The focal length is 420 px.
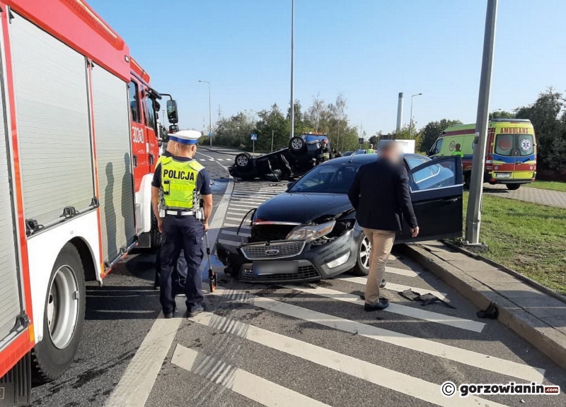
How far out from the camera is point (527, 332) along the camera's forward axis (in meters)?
3.72

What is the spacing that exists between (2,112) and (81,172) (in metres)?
1.26

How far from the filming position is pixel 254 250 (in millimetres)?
5070

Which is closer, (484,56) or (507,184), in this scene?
(484,56)

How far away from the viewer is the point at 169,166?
3994mm

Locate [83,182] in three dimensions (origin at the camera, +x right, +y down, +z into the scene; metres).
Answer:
(-1.67, -0.17, 3.49)

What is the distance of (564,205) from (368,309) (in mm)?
10846

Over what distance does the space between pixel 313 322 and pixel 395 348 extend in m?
0.86

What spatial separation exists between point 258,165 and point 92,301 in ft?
48.7

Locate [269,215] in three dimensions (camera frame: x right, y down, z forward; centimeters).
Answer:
(-17, 15, 536)

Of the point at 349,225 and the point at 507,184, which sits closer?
the point at 349,225

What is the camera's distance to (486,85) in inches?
252

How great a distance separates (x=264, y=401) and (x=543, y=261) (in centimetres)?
488

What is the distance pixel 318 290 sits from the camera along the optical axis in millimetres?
5059

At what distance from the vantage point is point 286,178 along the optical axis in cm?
1922

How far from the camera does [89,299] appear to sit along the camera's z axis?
4.70m

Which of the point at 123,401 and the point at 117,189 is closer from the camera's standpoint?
the point at 123,401

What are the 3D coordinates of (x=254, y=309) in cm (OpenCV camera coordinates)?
(-31, 114, 448)

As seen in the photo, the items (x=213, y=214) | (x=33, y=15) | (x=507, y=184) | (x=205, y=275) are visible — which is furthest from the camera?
(x=507, y=184)

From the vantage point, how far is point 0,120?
7.18 feet

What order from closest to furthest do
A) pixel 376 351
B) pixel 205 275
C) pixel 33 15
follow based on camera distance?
pixel 33 15 < pixel 376 351 < pixel 205 275

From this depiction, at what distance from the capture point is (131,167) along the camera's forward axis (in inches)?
199

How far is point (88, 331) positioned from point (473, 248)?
551 centimetres
